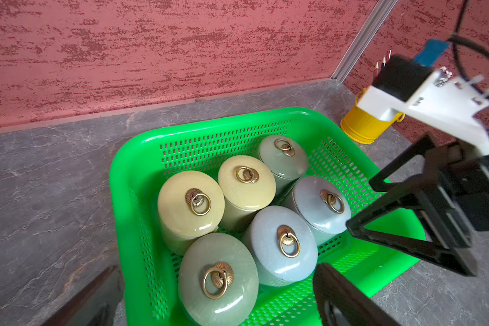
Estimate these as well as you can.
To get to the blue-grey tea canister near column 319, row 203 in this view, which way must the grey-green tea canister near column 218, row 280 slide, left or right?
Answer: right
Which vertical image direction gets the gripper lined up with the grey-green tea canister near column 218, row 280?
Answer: down
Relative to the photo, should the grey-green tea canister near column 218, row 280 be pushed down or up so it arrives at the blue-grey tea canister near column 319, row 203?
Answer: up
